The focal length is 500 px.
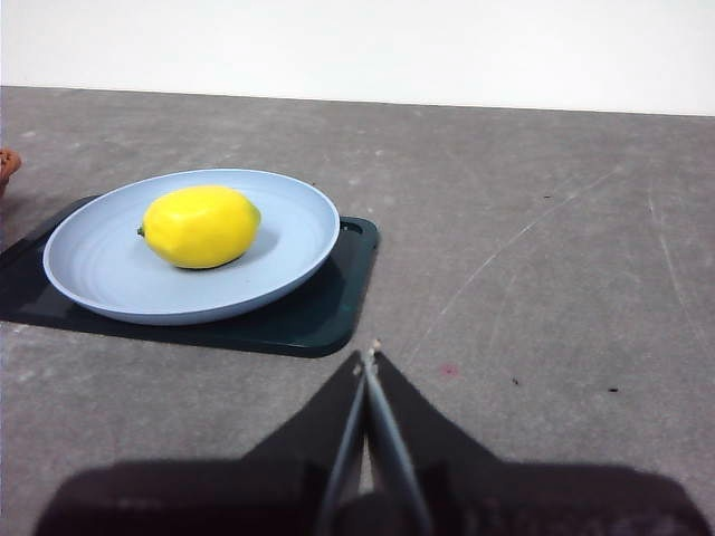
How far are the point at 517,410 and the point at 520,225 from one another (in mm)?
208

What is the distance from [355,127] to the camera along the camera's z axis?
645 millimetres

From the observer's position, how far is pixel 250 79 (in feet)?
2.463

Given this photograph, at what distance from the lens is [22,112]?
685 mm

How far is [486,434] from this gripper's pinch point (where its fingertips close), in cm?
15.3

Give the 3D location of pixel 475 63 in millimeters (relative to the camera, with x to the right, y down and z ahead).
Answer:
(150, -281, 698)

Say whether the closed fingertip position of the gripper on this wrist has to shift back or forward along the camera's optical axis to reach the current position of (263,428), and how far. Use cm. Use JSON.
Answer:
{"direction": "forward", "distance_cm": 13.3}

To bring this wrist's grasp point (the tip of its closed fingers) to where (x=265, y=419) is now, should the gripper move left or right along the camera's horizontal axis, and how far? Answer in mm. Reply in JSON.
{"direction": "left", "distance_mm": 53}

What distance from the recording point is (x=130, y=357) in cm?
29.7

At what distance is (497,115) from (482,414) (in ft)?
1.725

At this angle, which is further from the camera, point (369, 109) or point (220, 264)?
point (369, 109)

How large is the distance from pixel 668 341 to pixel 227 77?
676mm

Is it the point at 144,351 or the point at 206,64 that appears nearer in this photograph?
the point at 144,351

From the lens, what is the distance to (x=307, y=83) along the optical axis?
0.742m

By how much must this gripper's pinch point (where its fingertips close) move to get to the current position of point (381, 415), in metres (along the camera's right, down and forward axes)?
(0.002, 0.000, -0.023)

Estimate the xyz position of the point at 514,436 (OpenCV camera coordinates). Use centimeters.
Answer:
(7.4, 8.5, 25.3)

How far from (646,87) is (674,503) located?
0.770 m

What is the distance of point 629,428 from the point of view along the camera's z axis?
0.846ft

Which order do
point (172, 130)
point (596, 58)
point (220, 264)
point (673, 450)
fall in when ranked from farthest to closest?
1. point (596, 58)
2. point (172, 130)
3. point (220, 264)
4. point (673, 450)

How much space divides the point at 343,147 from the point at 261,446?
1.740 ft

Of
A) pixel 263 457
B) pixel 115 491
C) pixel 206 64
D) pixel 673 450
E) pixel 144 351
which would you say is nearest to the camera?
pixel 115 491

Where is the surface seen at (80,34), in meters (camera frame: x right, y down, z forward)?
(-0.421, -0.343, 0.744)

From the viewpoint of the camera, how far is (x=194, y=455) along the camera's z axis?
24.3 centimetres

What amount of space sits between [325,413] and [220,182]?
0.378 m

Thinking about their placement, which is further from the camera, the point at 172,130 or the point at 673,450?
the point at 172,130

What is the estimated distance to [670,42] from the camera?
2.141 feet

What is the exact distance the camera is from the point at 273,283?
0.344 meters
